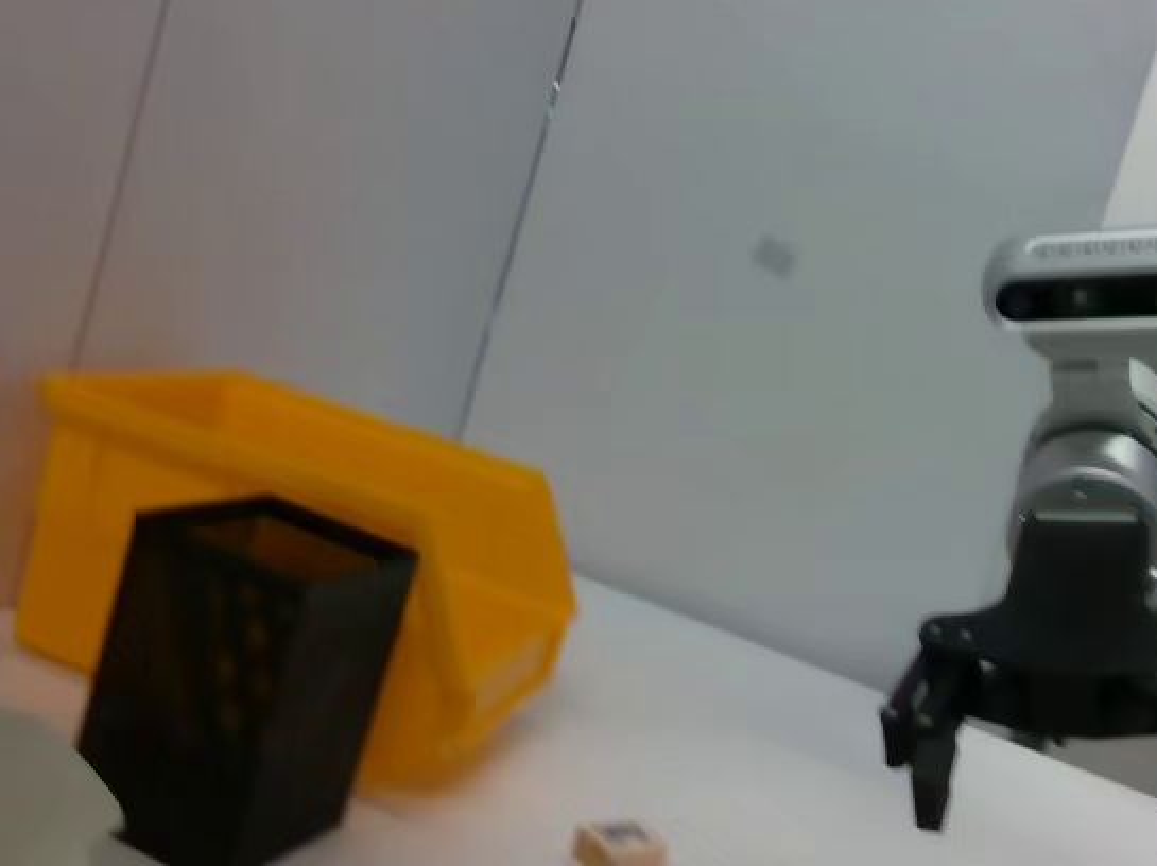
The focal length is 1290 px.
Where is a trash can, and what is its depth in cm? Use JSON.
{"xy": [321, 527], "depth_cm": 50.8}
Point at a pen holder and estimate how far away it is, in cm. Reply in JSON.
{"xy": [245, 707], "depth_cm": 43.3}
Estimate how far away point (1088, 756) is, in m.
2.630
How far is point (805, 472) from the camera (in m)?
0.943
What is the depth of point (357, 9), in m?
0.730
